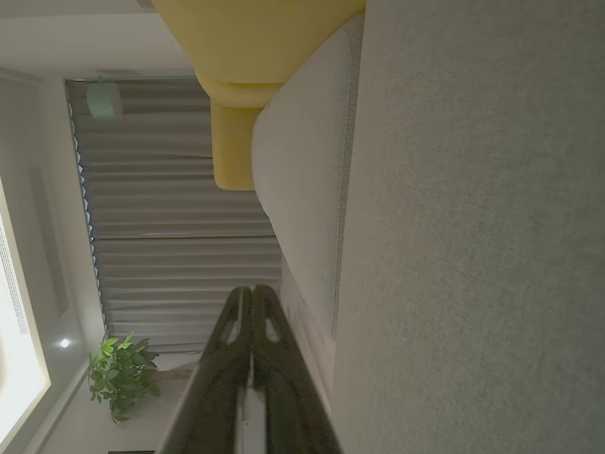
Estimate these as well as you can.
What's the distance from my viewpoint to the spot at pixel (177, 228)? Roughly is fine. 3.7 metres
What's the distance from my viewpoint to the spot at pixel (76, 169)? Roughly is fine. 3.4 metres
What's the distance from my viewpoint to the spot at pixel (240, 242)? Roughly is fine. 3.9 metres
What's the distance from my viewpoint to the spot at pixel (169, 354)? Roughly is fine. 4.0 metres
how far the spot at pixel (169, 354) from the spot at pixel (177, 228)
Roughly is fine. 1.6 metres
